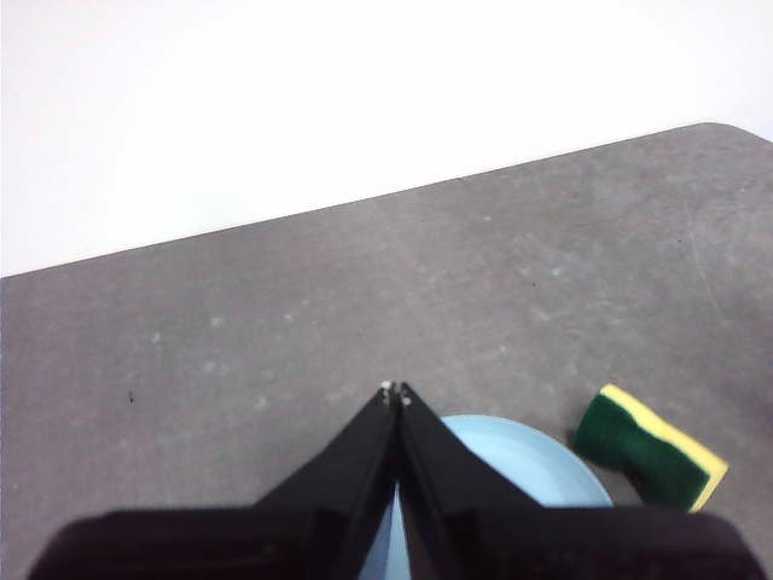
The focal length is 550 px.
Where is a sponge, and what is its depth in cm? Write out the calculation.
Location: (651, 448)
Edges: (629, 479), (668, 423)
Apparent size = √((668 - 629)² + (479 - 423)²) = 68 px
Real size ≈ 5.9 cm
Distance from the camera = focal length · real size / apparent size = 550 · 5.9 / 68 = 47.7 cm
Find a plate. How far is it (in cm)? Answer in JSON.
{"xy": [519, 464], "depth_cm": 46.9}
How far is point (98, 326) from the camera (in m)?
0.632
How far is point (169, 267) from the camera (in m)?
0.721
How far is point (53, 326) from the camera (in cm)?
63.3
